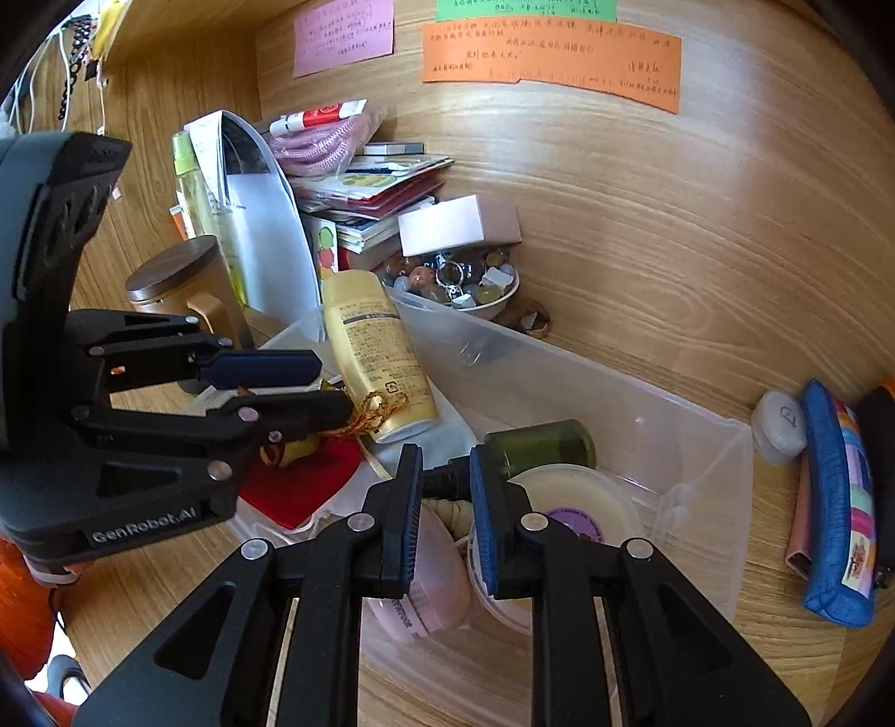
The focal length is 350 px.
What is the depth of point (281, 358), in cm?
14.5
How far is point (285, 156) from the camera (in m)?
0.225
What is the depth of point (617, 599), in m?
0.059
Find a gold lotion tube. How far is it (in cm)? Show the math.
Location: (374, 352)
Edge pixels: (340, 369), (408, 339)
Apparent span = √((408 - 340)² + (369 - 339)²) = 74 px
True span ≈ 4.1 cm
Depth = focal length × true span / apparent span = 350 × 4.1 / 74 = 19.4 cm
